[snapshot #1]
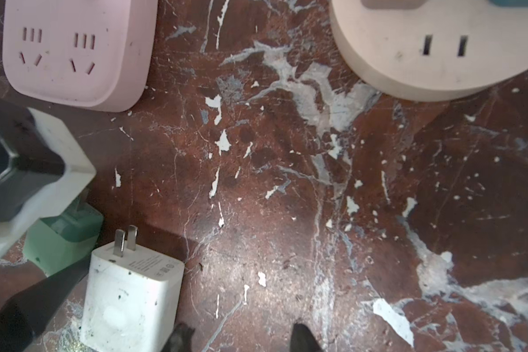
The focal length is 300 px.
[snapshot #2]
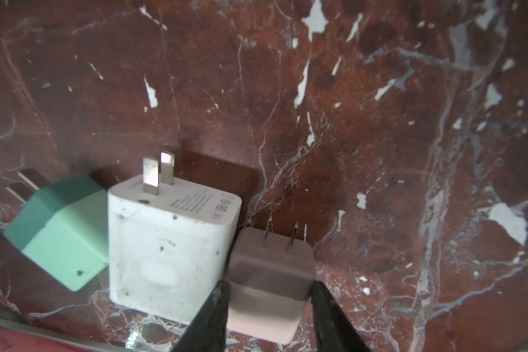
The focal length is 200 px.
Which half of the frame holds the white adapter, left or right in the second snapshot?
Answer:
left
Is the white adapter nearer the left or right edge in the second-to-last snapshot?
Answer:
left
